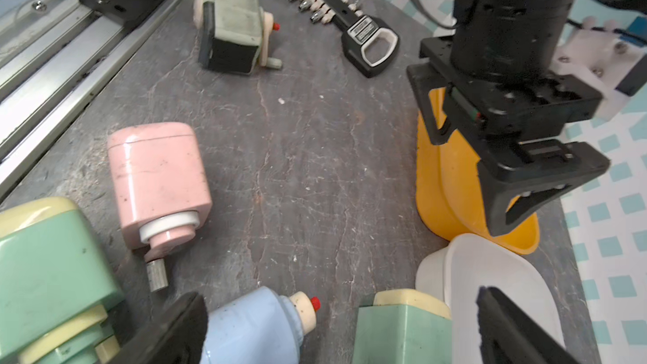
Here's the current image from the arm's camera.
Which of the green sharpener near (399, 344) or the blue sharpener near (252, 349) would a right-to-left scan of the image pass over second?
the blue sharpener
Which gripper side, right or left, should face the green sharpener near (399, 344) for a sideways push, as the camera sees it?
right
